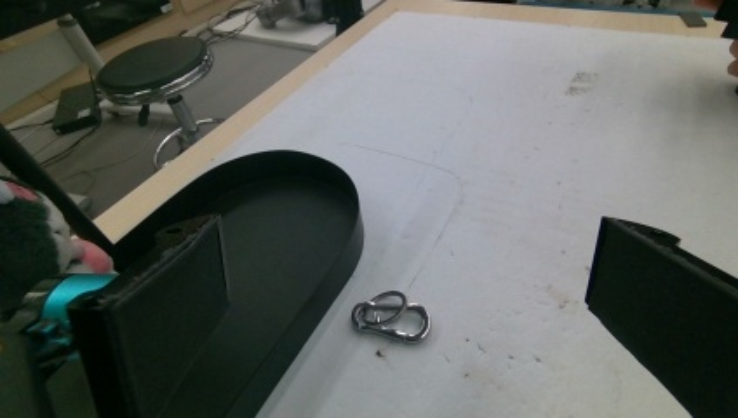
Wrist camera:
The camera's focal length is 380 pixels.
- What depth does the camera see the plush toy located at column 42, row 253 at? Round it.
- 0.17 m
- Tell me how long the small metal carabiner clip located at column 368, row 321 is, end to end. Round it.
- 0.05 m
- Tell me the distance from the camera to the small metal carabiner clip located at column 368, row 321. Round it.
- 0.23 m
